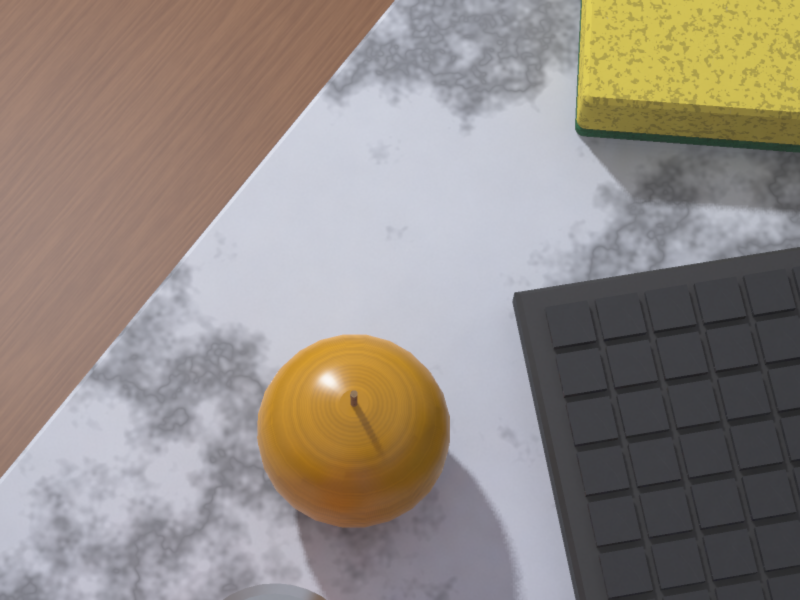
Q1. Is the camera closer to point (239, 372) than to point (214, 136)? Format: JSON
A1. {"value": true}

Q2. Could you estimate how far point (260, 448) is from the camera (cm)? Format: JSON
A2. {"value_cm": 70.9}

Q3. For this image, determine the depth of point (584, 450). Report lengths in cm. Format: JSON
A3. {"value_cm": 73.5}

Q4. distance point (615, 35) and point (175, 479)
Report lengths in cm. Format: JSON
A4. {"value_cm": 23.7}

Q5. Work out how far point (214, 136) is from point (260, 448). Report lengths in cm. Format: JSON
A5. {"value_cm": 94.2}

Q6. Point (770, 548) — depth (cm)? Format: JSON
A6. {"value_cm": 72.0}

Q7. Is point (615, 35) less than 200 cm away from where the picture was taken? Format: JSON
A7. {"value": true}

